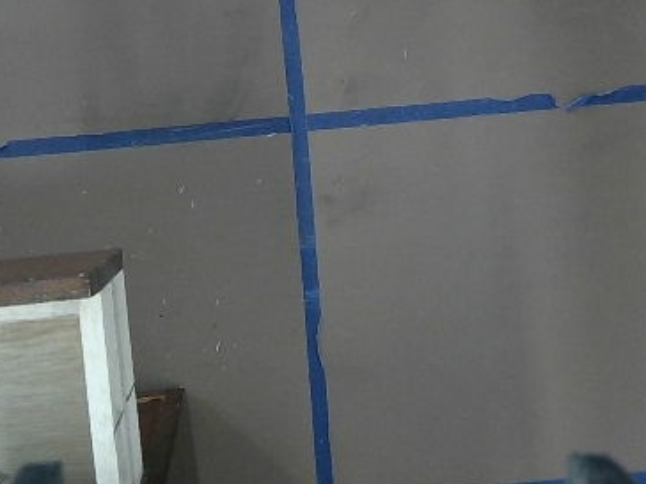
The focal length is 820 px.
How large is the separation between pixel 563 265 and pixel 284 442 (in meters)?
0.20

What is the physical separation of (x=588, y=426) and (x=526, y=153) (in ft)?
0.57

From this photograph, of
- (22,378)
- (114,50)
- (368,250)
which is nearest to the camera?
(22,378)

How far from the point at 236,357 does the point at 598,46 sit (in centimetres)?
28.6

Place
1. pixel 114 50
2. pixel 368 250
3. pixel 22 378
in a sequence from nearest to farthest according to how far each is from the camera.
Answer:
pixel 22 378, pixel 114 50, pixel 368 250

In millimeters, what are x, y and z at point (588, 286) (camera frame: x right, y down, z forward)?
(161, 26, 523)

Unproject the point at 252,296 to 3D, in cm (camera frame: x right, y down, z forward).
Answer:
(-4.3, 3.3, 50.2)

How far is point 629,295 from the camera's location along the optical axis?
1.726 ft

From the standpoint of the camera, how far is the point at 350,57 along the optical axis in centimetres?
48.5

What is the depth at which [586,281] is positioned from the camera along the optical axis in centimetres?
52.2

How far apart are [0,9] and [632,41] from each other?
374mm

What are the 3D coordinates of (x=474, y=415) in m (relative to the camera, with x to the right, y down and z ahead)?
(0.093, 0.107, 0.528)

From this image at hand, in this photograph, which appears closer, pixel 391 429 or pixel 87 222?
pixel 87 222

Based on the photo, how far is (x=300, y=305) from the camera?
0.51 m

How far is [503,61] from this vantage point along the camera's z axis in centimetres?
49.5

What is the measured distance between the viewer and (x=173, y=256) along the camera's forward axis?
493 mm

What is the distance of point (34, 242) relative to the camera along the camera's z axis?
48.3 centimetres

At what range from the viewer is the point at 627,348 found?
0.53 m

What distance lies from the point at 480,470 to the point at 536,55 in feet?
0.84

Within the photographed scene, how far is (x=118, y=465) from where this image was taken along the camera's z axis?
0.34 metres

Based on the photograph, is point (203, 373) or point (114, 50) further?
point (203, 373)

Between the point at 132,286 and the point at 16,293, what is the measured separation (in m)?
0.16

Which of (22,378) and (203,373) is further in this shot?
(203,373)
